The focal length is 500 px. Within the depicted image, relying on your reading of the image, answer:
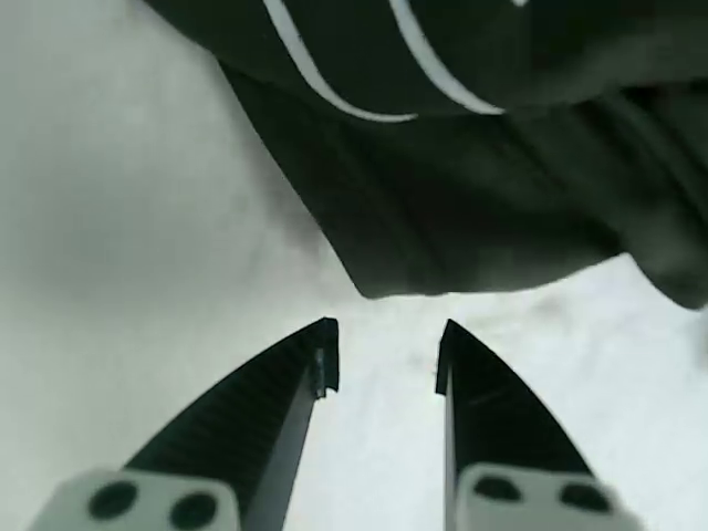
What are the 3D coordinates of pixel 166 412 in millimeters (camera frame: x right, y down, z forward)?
(-69, 51, 173)

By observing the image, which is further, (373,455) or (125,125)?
(373,455)

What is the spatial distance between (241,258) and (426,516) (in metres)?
0.124

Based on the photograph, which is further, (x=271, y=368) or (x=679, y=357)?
(x=679, y=357)

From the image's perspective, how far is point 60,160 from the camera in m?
0.132

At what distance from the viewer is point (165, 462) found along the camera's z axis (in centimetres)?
8.2

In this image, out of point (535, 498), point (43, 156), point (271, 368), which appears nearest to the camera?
point (535, 498)

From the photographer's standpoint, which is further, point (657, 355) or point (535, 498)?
point (657, 355)

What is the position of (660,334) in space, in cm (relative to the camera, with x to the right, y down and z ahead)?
(8.9, 2.1, 15.1)

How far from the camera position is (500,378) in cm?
10.3

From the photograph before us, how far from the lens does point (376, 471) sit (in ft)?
0.596

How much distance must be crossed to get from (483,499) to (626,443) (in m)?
0.122

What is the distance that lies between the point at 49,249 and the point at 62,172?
26 mm

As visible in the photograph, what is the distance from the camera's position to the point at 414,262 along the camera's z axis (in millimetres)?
141

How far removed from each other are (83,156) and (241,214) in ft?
0.140

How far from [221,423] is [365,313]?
6.7 centimetres

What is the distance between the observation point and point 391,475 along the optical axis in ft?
0.597

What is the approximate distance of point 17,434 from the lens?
7.15 inches

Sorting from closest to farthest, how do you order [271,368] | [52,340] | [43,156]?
[271,368], [43,156], [52,340]

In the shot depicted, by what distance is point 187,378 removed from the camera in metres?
0.166

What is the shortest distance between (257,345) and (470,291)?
69mm

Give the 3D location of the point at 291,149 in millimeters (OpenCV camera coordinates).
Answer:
(-19, -30, 130)

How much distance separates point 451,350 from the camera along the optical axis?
0.114 meters
